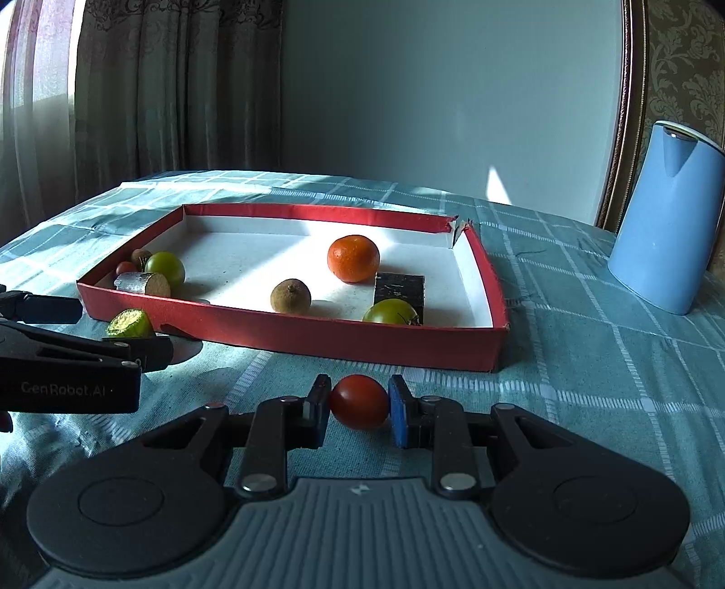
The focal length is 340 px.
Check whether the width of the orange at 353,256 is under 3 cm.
No
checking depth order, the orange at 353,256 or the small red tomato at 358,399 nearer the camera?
small red tomato
